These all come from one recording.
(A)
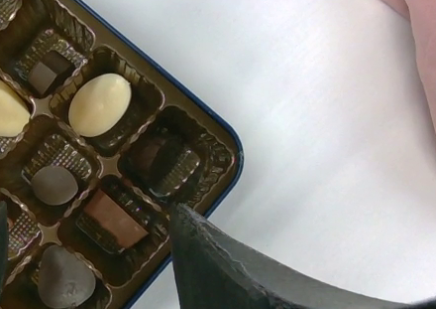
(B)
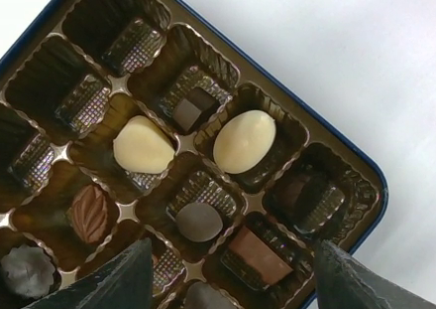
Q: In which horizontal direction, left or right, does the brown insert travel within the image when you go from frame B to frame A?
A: left
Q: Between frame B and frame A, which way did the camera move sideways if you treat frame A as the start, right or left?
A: left
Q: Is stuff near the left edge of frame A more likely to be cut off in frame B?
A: no
